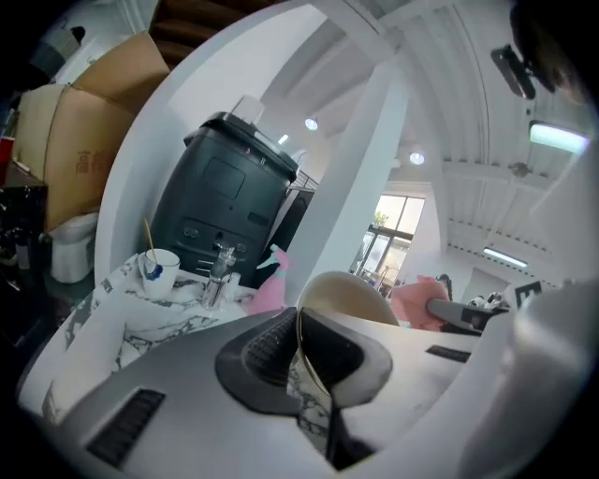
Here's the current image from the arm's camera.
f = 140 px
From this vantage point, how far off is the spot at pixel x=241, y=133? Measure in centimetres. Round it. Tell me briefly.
The spot at pixel x=241, y=133 sits 46 cm from the camera.

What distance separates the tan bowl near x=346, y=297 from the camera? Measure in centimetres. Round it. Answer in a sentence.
Seen from the camera, the tan bowl near x=346, y=297 lies at a depth of 14 cm.

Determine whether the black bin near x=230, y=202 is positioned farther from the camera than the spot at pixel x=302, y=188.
No.

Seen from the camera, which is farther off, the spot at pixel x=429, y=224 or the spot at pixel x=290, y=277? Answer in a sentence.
Measured from the camera, the farther of the spot at pixel x=429, y=224 and the spot at pixel x=290, y=277 is the spot at pixel x=429, y=224.

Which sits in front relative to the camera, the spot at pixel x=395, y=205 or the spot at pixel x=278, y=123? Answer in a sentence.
Comparing how far the spot at pixel x=395, y=205 and the spot at pixel x=278, y=123 are from the camera, the nearer is the spot at pixel x=278, y=123.

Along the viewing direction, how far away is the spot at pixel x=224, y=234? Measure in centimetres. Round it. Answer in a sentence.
In camera coordinates, the spot at pixel x=224, y=234 has a depth of 58 cm.

